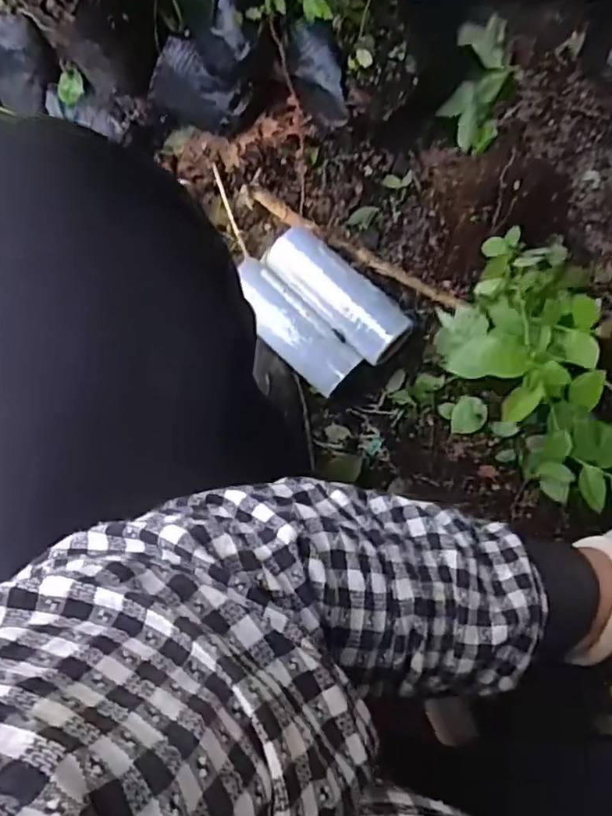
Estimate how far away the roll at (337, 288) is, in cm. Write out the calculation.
Opposite edges: (281, 235), (394, 345)
Real size ≈ 15.4 cm
Size in the image = √((394 − 281)² + (345 − 235)²) = 158 px
Focal length ≈ 620 px
Depth = focal length × real size ÷ size in the image = 620 × 15.4 ÷ 158 = 60.4 cm
